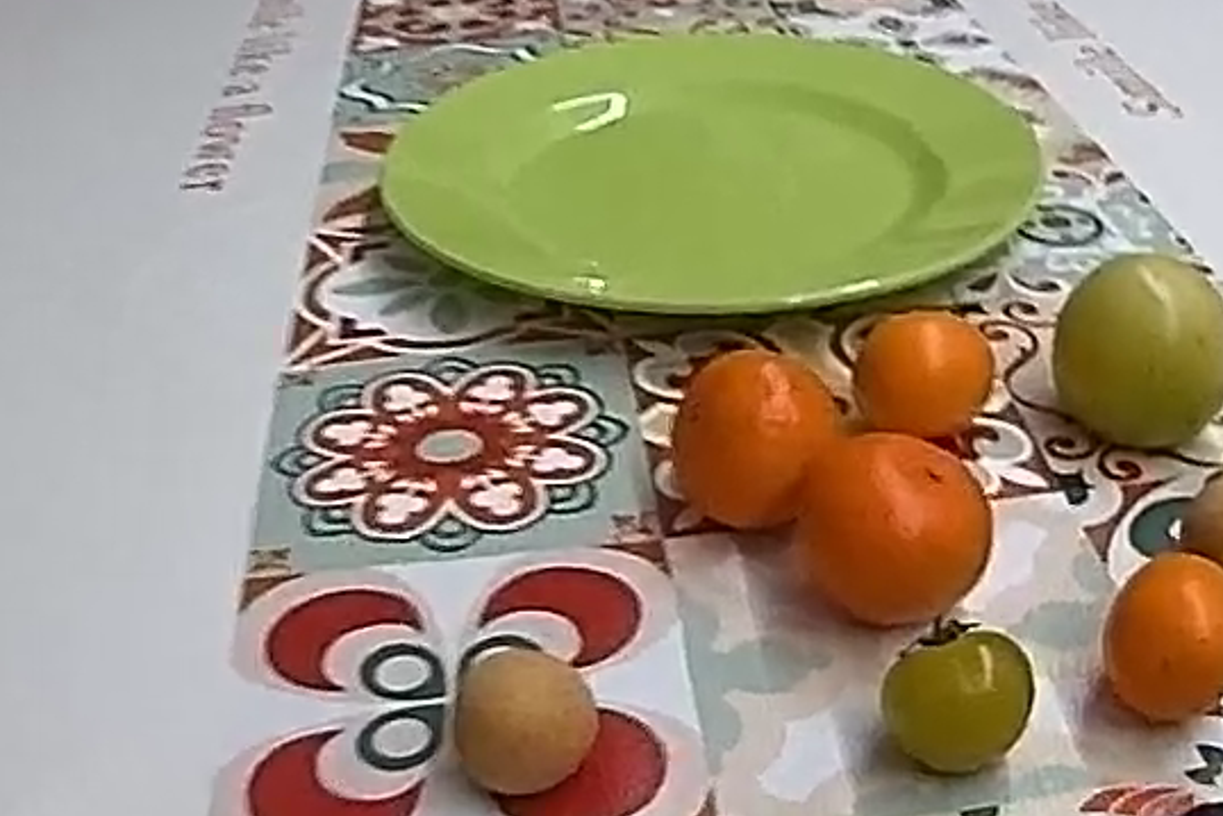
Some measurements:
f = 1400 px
Prompt: Is the width of one of the fruits small enough for fingers that open to 0.82 inches? Answer yes or no.
Response: no

Prompt: would the green plate at <710, 173> travel farther from the camera or closer to it on its way to the fruits?
Response: closer

Prompt: Please state whether the fruits is down or up from the green plate at <710, 173> in the image frame.
Response: down

Prompt: Does the fruits need to be pushed right or left to be horizontally centred in the photo?
Response: left

